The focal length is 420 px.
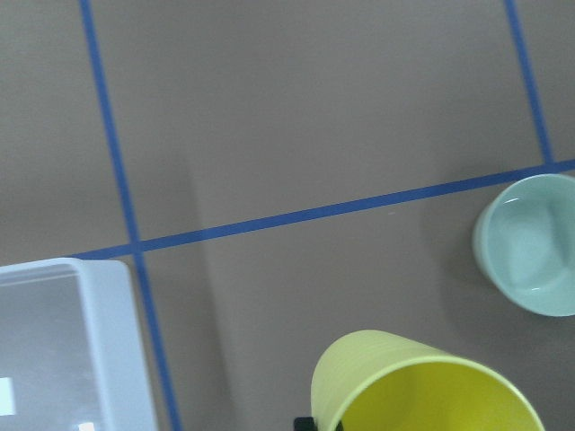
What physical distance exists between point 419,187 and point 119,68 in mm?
298

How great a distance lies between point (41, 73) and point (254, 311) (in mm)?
298

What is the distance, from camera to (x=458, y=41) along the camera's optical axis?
383 mm

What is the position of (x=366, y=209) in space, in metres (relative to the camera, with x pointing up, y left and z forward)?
(0.008, -0.072, 0.383)

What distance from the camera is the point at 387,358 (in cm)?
18.4

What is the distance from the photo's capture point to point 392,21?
384 mm

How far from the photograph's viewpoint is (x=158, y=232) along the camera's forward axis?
38.5 centimetres

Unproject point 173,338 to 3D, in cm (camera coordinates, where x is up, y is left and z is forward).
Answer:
(-11.1, 10.4, 38.3)

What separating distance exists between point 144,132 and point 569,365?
0.444 metres

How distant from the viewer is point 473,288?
0.380m

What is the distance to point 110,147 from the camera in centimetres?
38.7

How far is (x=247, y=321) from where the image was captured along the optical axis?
15.07 inches

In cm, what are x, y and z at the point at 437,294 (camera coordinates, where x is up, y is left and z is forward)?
(-6.9, -13.7, 38.1)

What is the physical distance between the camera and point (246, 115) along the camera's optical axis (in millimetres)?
386

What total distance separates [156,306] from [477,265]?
29.5 centimetres

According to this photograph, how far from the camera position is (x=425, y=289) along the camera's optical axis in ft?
1.250

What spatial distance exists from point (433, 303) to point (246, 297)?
0.559 ft

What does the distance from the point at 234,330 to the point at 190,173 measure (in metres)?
0.150
